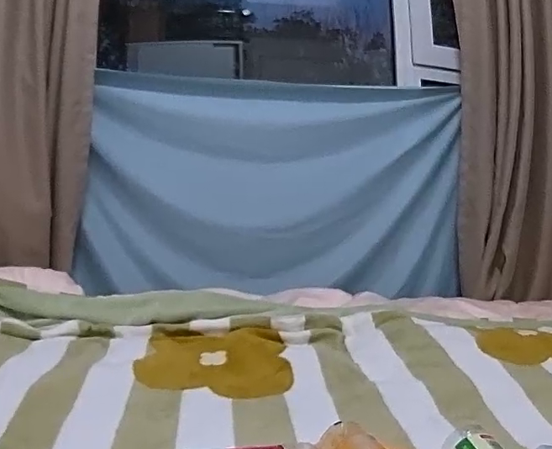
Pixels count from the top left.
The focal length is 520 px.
| lens-to-point (143, 16) distance | 1.40 meters. |
| point (302, 337) depth | 0.86 meters. |
| depth at point (475, 117) | 1.32 meters. |
